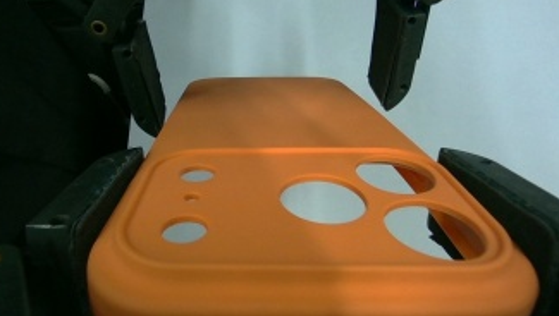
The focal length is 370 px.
### Depth estimate for the phone case @ <305, 230>, please.
Options: 6.5 centimeters | 3.2 centimeters
6.5 centimeters

### Which is closer: pixel <289, 64>, pixel <379, 78>?
Options: pixel <379, 78> | pixel <289, 64>
pixel <379, 78>

### Give me the range from the camera to pixel <250, 158>.
Options: 0.9 centimeters | 4.1 centimeters | 1.9 centimeters | 8.8 centimeters
8.8 centimeters

### Estimate the distance that separates pixel <289, 64> and the phone case @ <305, 230>.
Options: 142.0 centimeters | 20.3 centimeters | 74.2 centimeters | 38.8 centimeters
20.3 centimeters

